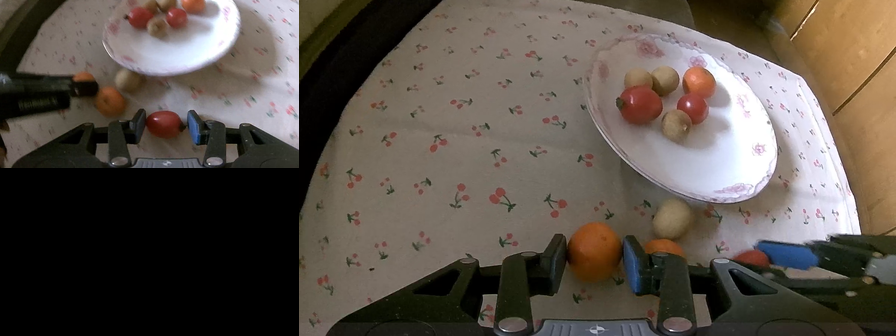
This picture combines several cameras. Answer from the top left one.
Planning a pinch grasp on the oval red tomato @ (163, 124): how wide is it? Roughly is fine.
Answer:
Around 1 in.
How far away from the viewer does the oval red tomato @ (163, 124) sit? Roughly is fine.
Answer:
Around 5 in.
